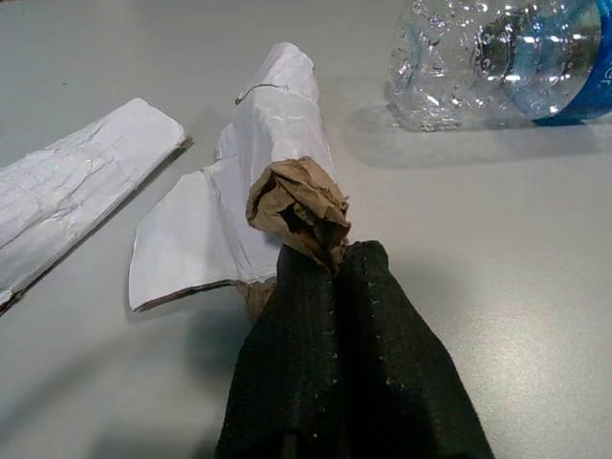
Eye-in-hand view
how wide the crumpled brown paper wad is? Answer in a sentence. -> The crumpled brown paper wad has a width of 1 in.
What's the distance to the crumpled brown paper wad from the camera position? Answer in a sentence. -> Along the camera's viewing axis, the crumpled brown paper wad is 3 in out.
